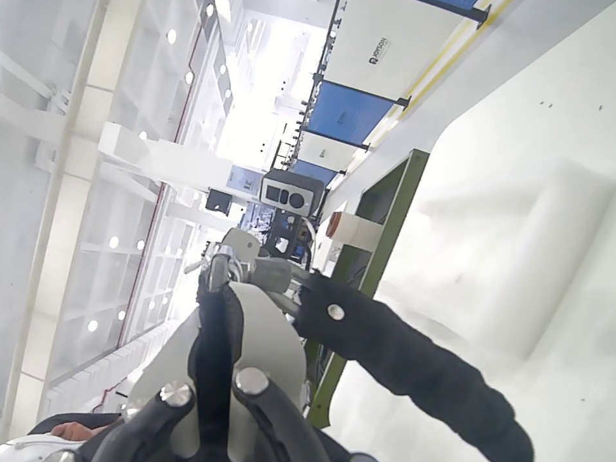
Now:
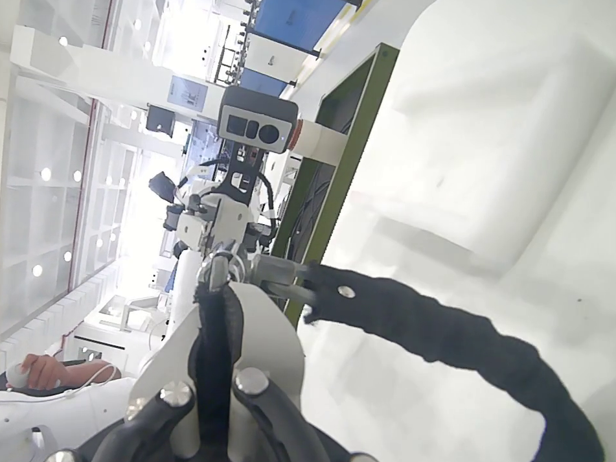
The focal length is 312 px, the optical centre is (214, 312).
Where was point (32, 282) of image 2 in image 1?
[86, 336]
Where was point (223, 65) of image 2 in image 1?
[279, 156]
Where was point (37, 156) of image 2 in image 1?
[108, 227]
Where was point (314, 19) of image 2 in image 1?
[363, 118]
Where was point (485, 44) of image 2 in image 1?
[499, 157]
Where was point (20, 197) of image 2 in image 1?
[89, 261]
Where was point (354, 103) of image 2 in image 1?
[390, 198]
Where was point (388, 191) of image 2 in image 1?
[414, 282]
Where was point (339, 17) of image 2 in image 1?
[387, 116]
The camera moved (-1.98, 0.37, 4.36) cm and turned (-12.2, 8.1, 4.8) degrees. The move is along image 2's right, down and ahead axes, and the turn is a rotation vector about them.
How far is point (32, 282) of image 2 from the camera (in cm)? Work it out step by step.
In image 1: (86, 336)
Lens distortion: small
Without the rotation = (86, 336) rotated by (12.2, -8.1, -4.8) degrees = (30, 282)
Parallax in x = 30 - 32 = -2 px, too small to triangulate
Estimated depth ≈ 506.0 cm
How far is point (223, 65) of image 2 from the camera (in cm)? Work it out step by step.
In image 1: (279, 156)
Lens distortion: too large to triangulate
Estimated depth ≈ 480.2 cm
